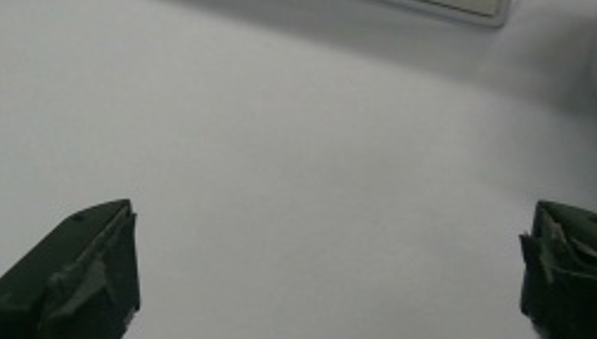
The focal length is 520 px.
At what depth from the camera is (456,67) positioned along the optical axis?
23.9 cm

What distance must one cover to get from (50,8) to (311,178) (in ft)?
0.656

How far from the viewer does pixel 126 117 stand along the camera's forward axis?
0.779ft

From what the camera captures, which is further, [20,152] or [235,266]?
[20,152]

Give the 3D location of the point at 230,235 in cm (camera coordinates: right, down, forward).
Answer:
(-2.5, 2.5, 19.1)

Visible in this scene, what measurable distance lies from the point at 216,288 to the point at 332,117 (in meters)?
0.091

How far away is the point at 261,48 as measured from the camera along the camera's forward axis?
0.848ft

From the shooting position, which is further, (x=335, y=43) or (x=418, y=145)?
(x=335, y=43)

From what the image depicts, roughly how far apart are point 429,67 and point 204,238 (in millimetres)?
129

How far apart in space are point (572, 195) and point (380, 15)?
0.131 meters

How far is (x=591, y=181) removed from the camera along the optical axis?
0.195 metres

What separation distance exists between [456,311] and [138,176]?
0.440 ft

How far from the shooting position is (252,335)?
6.48 inches

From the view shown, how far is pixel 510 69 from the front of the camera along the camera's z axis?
0.772 feet

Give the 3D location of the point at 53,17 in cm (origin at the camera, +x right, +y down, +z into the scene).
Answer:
(-13.9, -8.6, 29.3)

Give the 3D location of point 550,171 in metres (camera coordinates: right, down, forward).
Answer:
(0.096, 0.001, 0.199)

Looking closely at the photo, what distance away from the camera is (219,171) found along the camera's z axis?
0.211m

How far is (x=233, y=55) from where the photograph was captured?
0.843 feet

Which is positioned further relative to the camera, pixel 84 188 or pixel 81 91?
pixel 81 91

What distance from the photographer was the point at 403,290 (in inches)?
6.77

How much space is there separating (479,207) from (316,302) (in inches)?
2.79
